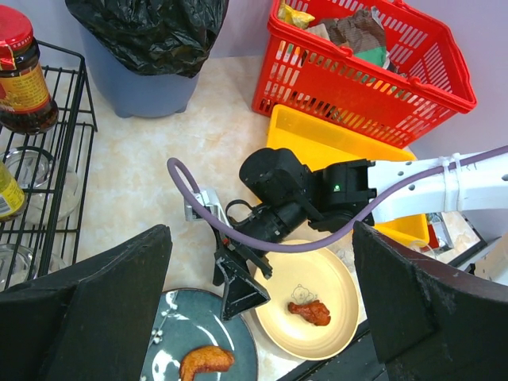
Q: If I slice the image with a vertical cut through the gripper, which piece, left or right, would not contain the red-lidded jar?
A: right
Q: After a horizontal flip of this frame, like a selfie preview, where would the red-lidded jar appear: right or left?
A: right
